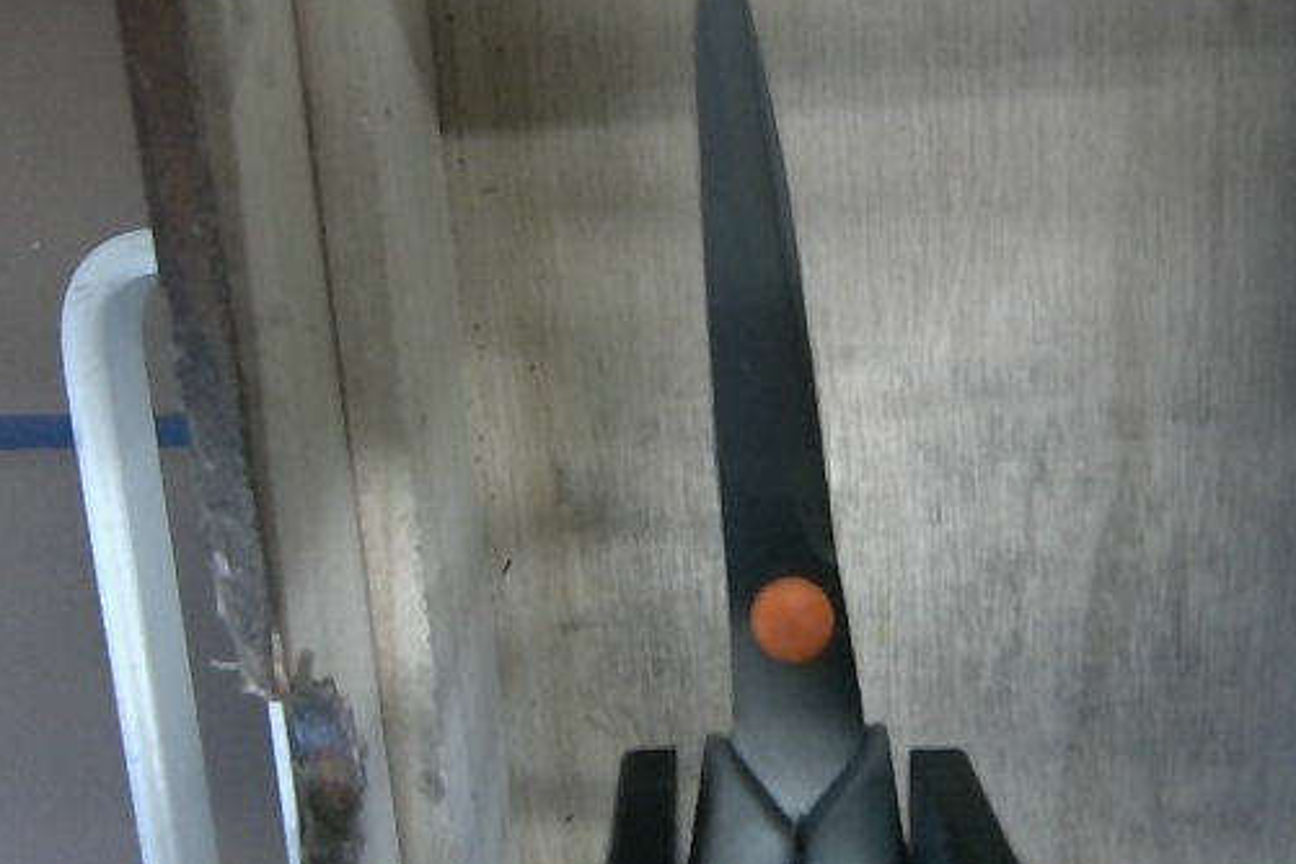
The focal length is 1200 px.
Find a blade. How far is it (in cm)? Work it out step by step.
Location: (798, 720)
Edge pixels: (756, 38), (802, 810)
Size in pixels = sqrt((802 - 756)^2 + (810 - 38)^2) = 773 px
True size ≈ 9.3 cm
Distance = focal length * true size / size in pixels = 1200 * 9.3 / 773 = 14.4 cm
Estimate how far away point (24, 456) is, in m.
0.35
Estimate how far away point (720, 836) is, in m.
0.14
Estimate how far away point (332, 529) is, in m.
0.19
